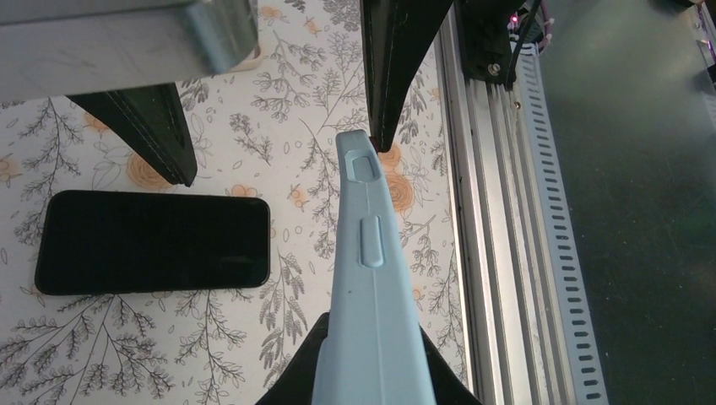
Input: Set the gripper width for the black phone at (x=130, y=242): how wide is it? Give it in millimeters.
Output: 70
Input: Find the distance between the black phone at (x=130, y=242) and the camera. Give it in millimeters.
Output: 254
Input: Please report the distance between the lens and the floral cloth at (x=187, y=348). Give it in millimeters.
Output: 253
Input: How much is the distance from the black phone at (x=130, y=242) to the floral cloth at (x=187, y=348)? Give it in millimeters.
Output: 84
